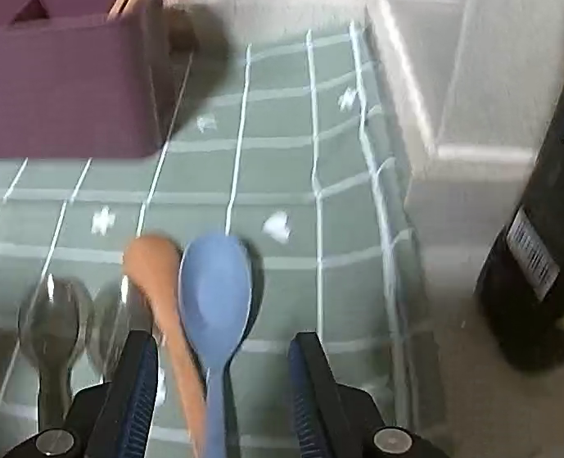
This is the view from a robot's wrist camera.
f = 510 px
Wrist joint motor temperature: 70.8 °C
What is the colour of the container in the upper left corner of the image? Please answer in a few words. Dark purple
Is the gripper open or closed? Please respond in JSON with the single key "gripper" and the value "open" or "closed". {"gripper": "open"}
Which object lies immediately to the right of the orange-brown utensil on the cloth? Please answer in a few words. A blue spoon
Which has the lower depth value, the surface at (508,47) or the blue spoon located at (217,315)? surface at (508,47)
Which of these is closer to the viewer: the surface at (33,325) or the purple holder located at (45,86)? surface at (33,325)
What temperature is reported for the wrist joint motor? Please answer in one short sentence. The wrist joint motor temperature is 70.8 °C.
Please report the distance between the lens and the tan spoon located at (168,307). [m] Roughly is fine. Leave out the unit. 0.23
